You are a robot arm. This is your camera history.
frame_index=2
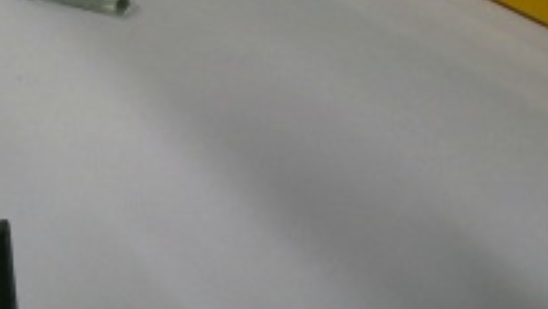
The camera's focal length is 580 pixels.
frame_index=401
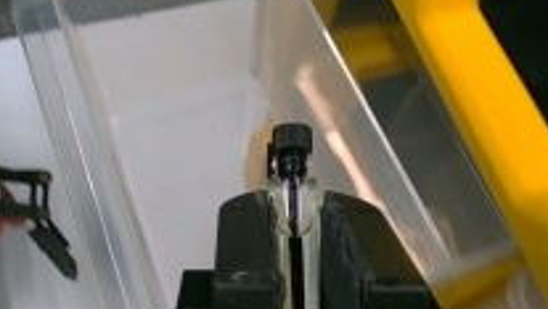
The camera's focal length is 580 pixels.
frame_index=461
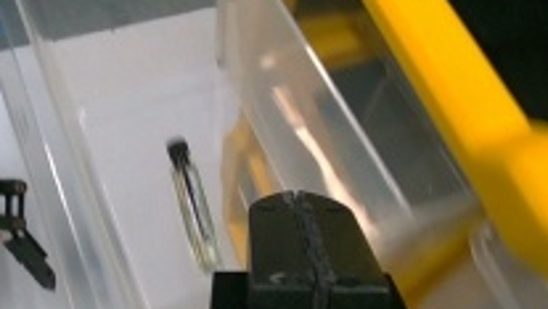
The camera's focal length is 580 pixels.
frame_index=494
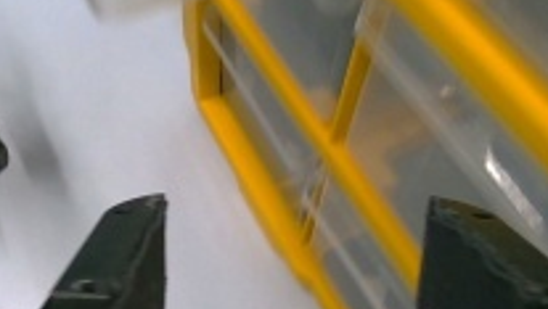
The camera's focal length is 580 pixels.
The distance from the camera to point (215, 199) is 368 millimeters.
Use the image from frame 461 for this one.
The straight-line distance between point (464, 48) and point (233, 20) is 95 millimeters.
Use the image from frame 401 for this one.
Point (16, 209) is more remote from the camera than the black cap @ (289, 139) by 237 millimeters.
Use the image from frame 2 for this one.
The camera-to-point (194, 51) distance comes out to 213 millimeters.
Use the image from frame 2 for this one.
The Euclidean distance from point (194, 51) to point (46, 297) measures 104 millimeters.
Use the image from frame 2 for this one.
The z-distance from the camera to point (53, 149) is 183 millimeters.
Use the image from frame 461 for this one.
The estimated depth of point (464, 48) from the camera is 144 millimeters.
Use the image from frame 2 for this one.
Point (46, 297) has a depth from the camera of 150 millimeters.
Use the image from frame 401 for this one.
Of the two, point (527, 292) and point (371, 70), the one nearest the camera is point (527, 292).
